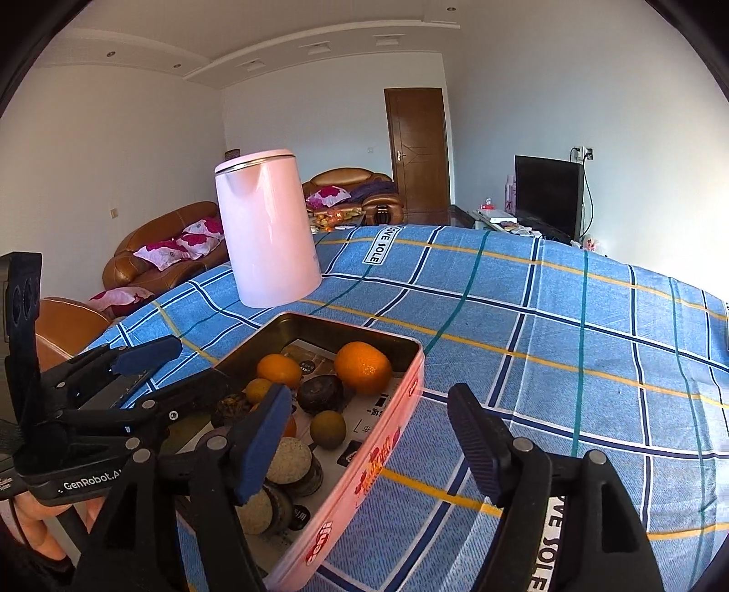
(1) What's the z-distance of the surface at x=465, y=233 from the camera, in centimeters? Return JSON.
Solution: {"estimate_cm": 39.0}
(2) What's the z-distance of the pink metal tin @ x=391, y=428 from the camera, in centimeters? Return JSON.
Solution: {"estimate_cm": 16.5}
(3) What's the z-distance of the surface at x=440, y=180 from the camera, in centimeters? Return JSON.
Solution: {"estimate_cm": 394.0}
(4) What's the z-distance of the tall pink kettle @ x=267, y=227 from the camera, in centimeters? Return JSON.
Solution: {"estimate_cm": 33.8}
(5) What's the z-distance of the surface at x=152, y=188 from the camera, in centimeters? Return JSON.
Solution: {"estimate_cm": 220.9}
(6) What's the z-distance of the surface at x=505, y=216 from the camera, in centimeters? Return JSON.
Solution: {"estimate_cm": 188.2}
